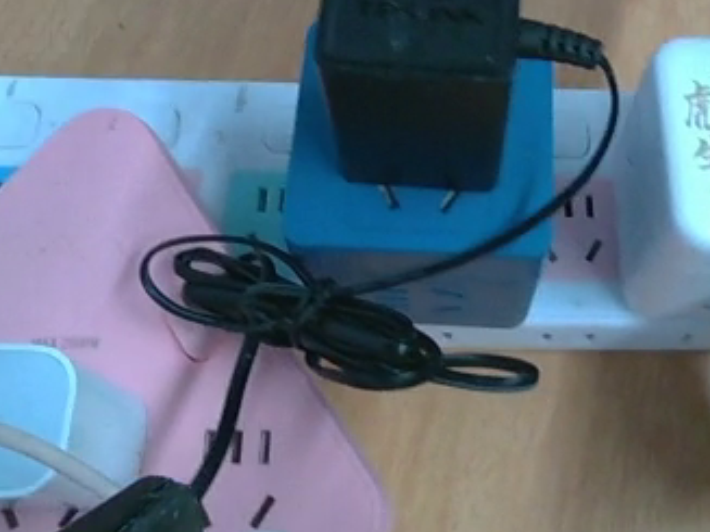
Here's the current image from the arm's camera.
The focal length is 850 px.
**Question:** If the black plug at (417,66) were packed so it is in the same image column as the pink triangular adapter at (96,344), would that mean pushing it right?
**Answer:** no

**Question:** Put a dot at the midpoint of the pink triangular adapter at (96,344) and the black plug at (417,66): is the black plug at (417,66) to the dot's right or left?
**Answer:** right

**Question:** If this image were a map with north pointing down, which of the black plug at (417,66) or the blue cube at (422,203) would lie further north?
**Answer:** the blue cube

